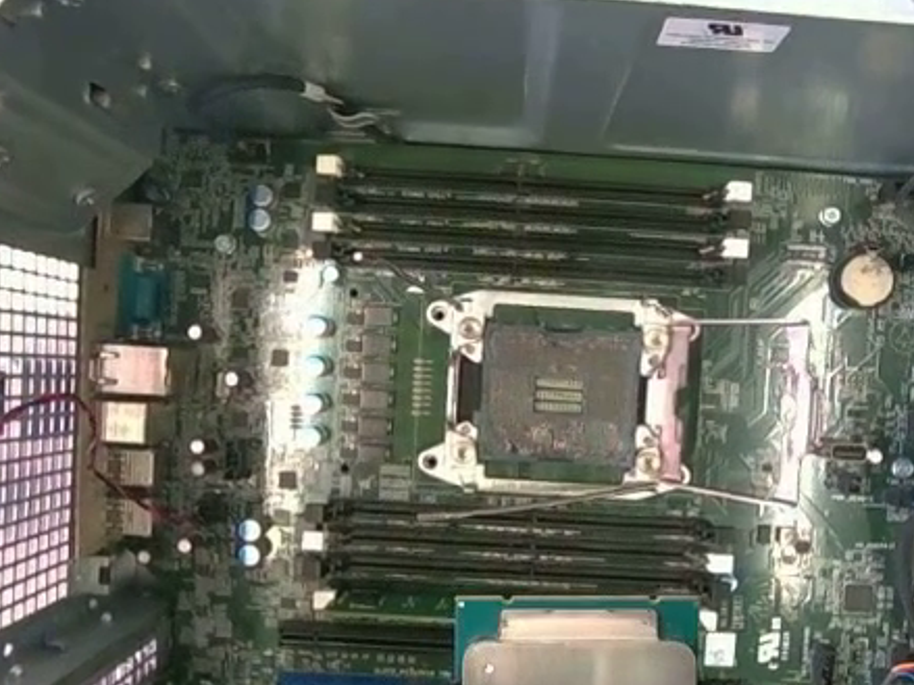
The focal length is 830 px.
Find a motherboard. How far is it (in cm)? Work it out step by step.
Pixel: (409, 379)
Opposite edges: (106, 452), (911, 476)
Span in pixels = √((911 − 106)² + (476 − 452)²) = 805 px
Actual span ≈ 30.5 cm
Distance from the camera = focal length × actual span ÷ span in pixels = 830 × 30.5 ÷ 805 = 31.4 cm
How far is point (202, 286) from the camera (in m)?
0.313
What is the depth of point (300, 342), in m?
0.314
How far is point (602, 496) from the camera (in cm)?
31.7
